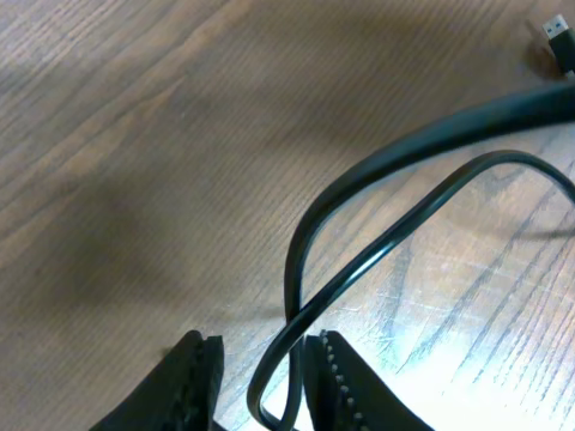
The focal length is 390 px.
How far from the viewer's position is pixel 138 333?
0.231 metres

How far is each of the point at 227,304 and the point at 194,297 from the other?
0.81 inches

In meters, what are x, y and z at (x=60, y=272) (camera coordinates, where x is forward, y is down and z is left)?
(0.234, 0.036, 0.142)

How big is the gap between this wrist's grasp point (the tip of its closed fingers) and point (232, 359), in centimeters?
15.0

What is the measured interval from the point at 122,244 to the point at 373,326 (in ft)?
0.543

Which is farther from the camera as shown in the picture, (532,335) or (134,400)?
(532,335)

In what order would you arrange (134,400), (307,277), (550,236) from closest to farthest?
(134,400), (307,277), (550,236)

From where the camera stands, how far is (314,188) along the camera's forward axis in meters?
0.262

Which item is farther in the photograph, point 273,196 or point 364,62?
point 364,62

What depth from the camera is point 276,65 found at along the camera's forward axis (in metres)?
0.279

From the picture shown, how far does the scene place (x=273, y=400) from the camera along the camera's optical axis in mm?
230

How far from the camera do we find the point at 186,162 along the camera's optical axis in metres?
0.257

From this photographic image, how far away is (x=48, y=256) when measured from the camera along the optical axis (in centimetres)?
23.5

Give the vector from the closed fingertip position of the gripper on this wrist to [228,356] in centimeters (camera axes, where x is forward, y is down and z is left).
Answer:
(13.8, 5.1, 2.9)

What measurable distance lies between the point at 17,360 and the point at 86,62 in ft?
0.662

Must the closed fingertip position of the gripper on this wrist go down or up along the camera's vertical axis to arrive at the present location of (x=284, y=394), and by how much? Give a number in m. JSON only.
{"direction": "down", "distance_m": 0.073}

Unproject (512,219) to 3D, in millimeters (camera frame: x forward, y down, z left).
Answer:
(270, 3, -150)

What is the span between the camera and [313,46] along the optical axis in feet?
0.936

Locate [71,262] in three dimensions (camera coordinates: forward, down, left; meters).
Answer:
(0.236, 0.030, 0.136)

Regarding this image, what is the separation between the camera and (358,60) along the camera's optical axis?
11.27 inches

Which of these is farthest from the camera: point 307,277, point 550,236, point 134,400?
point 550,236

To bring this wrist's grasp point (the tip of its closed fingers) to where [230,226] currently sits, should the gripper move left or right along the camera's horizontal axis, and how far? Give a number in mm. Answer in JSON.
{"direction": "left", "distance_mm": 30}

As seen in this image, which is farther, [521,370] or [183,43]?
[183,43]

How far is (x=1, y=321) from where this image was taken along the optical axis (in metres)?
0.224

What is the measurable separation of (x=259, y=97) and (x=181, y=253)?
0.395ft

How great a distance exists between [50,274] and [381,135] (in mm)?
235

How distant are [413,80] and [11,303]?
307mm
